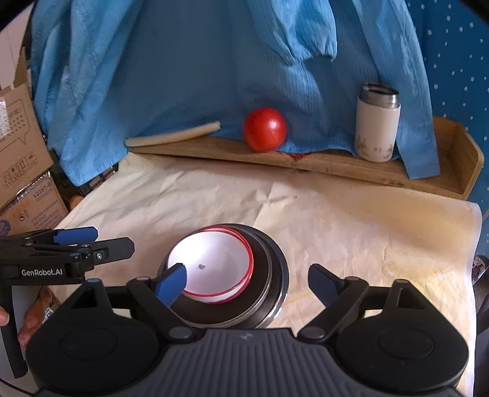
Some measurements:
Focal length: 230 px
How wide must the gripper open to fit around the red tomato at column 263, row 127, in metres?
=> 0.068 metres
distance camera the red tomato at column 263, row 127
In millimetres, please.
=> 322 millimetres
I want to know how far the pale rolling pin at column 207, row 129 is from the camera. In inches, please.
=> 16.5 inches
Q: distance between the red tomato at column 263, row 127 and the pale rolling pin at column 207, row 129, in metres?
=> 0.147 metres
